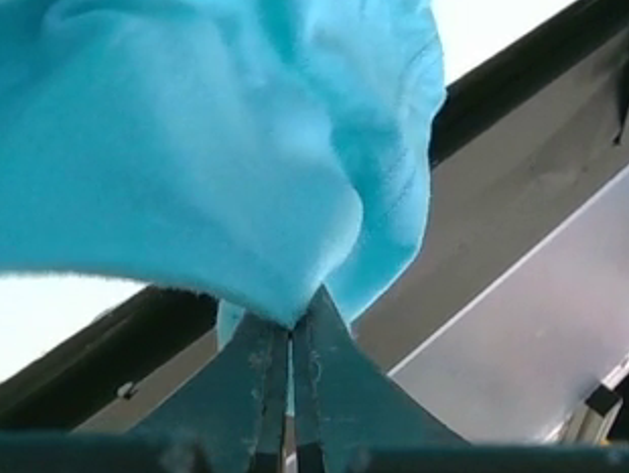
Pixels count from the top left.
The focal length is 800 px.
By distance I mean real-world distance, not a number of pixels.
The distance from point (x=82, y=102) to point (x=250, y=268) is 5.1 centimeters.
The depth of point (x=510, y=362) is 53.2 centimeters.
The distance from the camera to point (x=141, y=114) comes out to 15.1 centimeters.
Seen from the camera, point (x=3, y=449) lies at a depth of 3.4 centimeters.
The range from the camera to point (x=250, y=268) is 13.2 centimeters.
From point (x=226, y=423) to point (x=141, y=114) it is 8.4 centimeters.
For point (x=437, y=273) versus point (x=226, y=423), closer to the camera is point (x=226, y=423).
